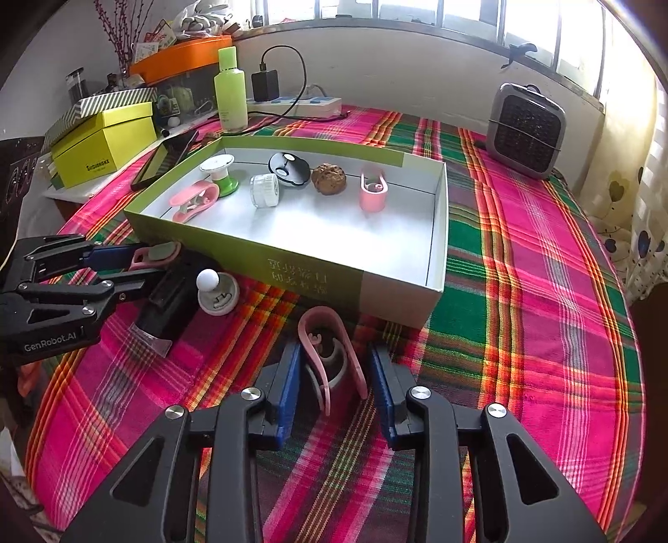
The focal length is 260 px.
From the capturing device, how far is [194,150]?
312mm

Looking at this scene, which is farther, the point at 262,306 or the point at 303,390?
the point at 262,306

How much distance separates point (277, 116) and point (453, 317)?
0.442 meters

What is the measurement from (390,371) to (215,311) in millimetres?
98

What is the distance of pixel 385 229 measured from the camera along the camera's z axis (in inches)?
7.29

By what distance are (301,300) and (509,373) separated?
0.428 feet

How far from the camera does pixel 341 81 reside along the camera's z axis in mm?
468

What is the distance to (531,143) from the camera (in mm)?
241

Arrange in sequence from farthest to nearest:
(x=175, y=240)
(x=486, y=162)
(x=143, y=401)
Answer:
(x=486, y=162) > (x=175, y=240) > (x=143, y=401)

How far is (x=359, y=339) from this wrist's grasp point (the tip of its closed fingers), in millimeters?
14

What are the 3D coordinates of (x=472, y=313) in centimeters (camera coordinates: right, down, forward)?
(8.6, 2.0, 14.0)

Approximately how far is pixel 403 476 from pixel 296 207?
0.196 metres

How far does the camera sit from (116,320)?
135 mm

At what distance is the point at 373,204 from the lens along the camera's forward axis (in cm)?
19.1

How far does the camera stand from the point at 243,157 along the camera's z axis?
0.828ft

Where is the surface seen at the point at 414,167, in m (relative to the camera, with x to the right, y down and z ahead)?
(0.073, -0.100, 0.204)

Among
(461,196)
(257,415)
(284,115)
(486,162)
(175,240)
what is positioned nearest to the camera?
(257,415)

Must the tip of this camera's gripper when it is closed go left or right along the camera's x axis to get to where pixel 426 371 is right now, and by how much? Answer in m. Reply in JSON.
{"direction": "right", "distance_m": 0.047}

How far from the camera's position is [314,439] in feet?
0.330

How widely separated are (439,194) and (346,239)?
91 mm

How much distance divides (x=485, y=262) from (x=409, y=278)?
68mm

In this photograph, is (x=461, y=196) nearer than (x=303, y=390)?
No

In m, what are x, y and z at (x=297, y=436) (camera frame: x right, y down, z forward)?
(-0.016, 0.071, 0.101)

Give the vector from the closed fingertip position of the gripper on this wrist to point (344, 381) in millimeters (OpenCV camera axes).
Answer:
(5, 12, -12)

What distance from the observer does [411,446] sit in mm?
64

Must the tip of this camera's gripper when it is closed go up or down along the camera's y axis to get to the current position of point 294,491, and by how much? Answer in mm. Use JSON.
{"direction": "down", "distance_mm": 56}

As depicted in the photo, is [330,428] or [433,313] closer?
[330,428]
